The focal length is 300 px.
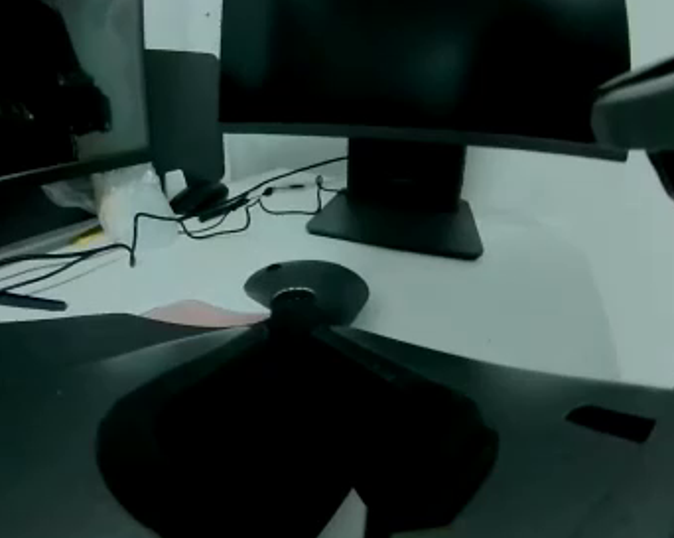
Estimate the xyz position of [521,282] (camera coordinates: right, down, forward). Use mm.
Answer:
(196, 22, 311)

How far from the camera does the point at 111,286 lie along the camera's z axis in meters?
0.249

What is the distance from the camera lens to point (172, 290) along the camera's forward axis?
26.1cm

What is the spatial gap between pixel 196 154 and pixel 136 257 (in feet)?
0.759

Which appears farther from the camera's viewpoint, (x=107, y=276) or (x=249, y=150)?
(x=249, y=150)

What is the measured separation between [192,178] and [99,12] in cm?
30.6

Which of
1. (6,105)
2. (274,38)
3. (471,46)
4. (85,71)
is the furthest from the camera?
(274,38)

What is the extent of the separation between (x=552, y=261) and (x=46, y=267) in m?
0.603

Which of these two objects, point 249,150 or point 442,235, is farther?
point 249,150

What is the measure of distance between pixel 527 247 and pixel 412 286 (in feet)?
0.670

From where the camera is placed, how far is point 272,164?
604mm

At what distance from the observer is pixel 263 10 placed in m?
0.290

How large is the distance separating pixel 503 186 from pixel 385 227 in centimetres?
28.0

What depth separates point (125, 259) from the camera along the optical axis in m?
0.289

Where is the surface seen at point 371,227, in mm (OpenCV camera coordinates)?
(44, -51, 381)

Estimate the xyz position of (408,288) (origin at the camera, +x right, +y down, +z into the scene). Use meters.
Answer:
(0.069, 0.020, 0.295)

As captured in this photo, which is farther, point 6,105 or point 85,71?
point 85,71

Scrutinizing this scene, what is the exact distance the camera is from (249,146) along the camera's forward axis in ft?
1.948

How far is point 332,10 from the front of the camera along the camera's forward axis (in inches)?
10.74

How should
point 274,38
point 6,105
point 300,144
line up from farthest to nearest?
point 300,144 → point 274,38 → point 6,105

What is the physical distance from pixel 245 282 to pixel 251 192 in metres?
0.267

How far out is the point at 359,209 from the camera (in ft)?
1.399

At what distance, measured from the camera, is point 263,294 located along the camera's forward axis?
25.5cm
